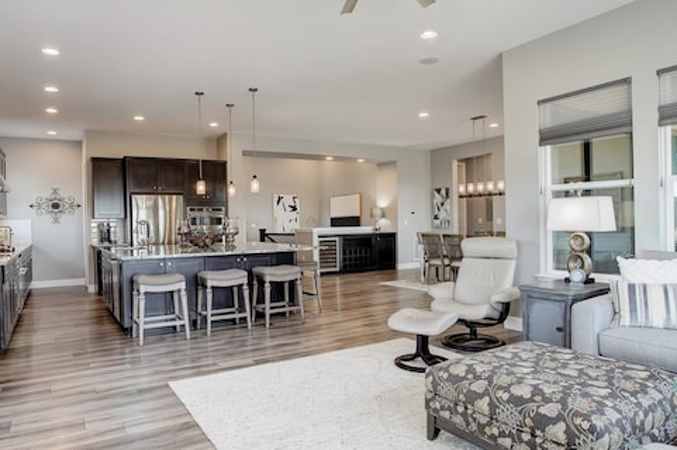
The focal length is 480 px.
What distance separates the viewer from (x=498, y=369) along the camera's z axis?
238 cm

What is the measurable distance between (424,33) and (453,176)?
7.04m

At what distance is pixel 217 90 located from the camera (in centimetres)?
608

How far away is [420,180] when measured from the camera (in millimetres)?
11650

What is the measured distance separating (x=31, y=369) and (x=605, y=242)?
5111 millimetres

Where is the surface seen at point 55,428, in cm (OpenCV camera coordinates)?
(-167, 120, 272)

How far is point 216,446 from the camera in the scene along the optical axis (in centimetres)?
251

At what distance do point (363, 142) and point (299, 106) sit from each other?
11.9 feet

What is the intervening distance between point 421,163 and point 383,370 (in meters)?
8.51

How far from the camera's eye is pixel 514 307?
17.0 feet

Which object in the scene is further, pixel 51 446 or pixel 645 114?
pixel 645 114

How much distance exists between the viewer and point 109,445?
2.52 m

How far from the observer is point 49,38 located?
4.20 meters

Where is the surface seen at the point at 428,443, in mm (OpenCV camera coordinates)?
(471, 1156, 2531)

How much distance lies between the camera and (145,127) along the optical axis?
8160mm

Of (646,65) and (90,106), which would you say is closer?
(646,65)

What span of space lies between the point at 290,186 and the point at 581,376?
11890 mm

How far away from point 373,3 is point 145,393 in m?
3.42

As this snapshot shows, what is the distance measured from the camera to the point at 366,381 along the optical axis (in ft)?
11.5

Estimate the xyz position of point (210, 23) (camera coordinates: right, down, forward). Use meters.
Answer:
(-1.10, -1.73, 4.06)

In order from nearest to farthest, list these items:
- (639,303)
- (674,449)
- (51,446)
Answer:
(674,449) < (51,446) < (639,303)

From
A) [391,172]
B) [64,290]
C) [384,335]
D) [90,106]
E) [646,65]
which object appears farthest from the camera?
[391,172]

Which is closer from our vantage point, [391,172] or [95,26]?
[95,26]
